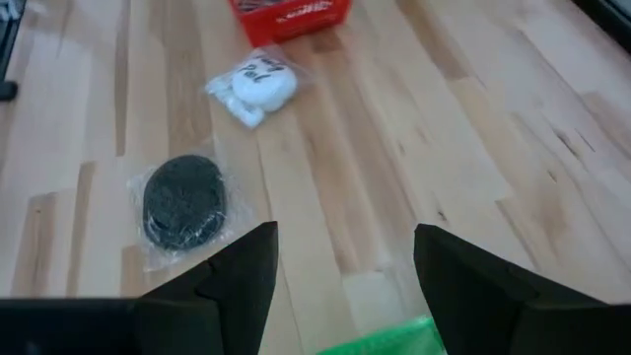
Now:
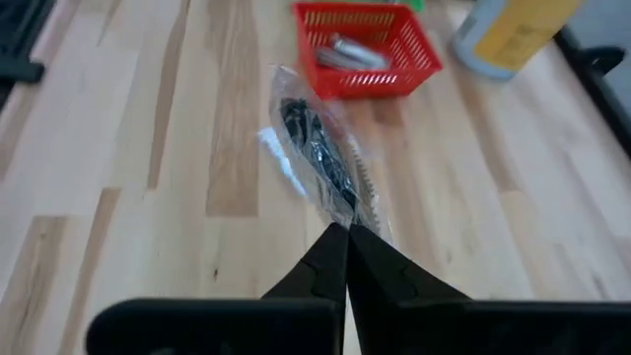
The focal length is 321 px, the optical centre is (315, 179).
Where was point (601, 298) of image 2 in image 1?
[569, 150]
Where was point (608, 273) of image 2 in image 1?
[574, 127]
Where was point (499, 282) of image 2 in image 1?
[456, 160]
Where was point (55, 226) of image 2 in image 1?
[47, 201]
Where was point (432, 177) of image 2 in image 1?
[377, 85]
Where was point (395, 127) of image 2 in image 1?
[336, 52]
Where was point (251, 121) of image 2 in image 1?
[199, 81]
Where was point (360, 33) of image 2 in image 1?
out of view
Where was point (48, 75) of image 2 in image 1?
[22, 90]
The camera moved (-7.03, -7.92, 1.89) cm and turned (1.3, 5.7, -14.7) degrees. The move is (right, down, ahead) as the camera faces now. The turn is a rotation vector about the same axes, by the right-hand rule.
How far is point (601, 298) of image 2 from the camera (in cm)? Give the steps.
In image 1: (569, 150)
Lens distortion: small
Without the rotation = (569, 150) rotated by (-1.3, -5.7, 14.7) degrees = (519, 216)
Parallax in x = 519 - 601 = -82 px
Pixels from centre = 519 - 315 = 204 px
Depth = (focal length * move right - pixels from centre * move ahead) / parallax = (321 * (-7.03) - 204 * 1.89) / (-82) = (-2256.63 - 385.56) / (-82) = -2642.19 / (-82) = 32.2 cm
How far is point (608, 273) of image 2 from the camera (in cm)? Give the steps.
In image 1: (574, 127)
Lens distortion: small
Without the rotation = (574, 127) rotated by (-1.3, -5.7, 14.7) degrees = (528, 196)
Parallax in x = 528 - 608 = -80 px
Pixels from centre = 528 - 315 = 213 px
Depth = (focal length * move right - pixels from centre * move ahead) / parallax = (321 * (-7.03) - 213 * 1.89) / (-80) = (-2256.63 - 402.57) / (-80) = -2659.2 / (-80) = 33.2 cm
